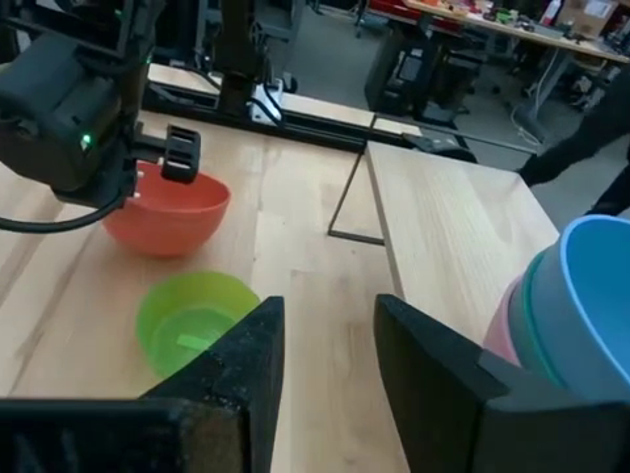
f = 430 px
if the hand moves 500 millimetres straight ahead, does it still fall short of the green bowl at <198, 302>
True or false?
false
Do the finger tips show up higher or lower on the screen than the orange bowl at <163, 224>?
lower
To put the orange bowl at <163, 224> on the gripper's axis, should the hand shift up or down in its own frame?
down
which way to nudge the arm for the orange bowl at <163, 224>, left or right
left
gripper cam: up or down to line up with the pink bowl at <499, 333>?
down
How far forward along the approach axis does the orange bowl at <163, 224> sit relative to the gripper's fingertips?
approximately 302 millimetres
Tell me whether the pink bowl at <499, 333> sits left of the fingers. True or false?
false
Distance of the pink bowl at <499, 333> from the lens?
approximately 224 millimetres
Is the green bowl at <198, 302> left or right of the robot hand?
left
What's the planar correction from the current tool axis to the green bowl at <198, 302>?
left: 99 millimetres; down: 157 millimetres
